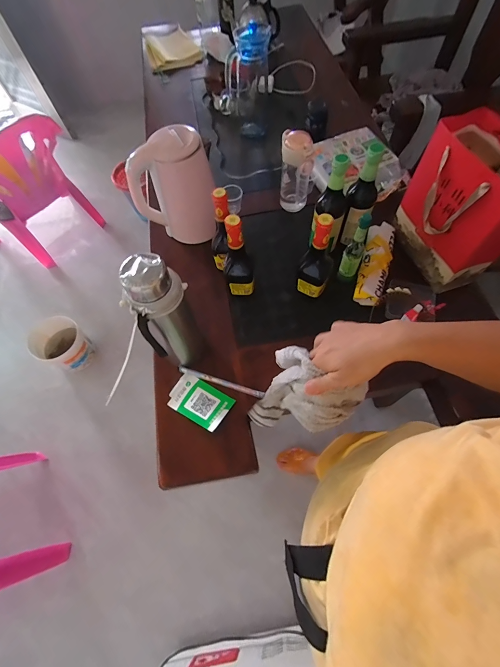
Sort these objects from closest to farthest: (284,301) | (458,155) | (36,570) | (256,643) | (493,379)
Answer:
(493,379)
(458,155)
(284,301)
(256,643)
(36,570)

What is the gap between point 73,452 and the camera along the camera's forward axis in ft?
4.191

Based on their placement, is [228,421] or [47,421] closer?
[228,421]

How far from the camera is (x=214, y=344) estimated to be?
680mm

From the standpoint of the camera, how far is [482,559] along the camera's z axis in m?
0.164

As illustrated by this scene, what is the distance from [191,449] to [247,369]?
0.193 m

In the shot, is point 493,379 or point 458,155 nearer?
point 493,379

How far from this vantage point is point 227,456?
0.579 metres

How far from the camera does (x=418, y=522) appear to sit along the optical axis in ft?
0.630

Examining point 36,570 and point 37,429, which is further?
point 37,429

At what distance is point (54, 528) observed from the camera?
3.725ft

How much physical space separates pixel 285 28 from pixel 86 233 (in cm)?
149.9

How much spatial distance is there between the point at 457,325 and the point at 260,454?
1029mm

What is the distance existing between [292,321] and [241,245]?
0.213 m

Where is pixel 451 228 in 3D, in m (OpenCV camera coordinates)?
(0.401, -0.209, 0.605)

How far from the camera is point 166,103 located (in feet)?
3.772

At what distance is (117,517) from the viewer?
1.119 m

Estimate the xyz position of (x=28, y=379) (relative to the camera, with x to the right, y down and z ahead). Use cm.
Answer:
(-102.7, 21.3, 140.7)

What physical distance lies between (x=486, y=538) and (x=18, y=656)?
64.29 inches

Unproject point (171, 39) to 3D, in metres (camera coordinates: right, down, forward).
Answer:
(-0.340, -1.269, 1.311)

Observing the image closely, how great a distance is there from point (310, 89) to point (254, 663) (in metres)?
1.803

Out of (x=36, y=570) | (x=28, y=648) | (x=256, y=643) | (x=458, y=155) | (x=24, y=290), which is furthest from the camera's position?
(x=24, y=290)

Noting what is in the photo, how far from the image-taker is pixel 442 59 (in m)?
1.591
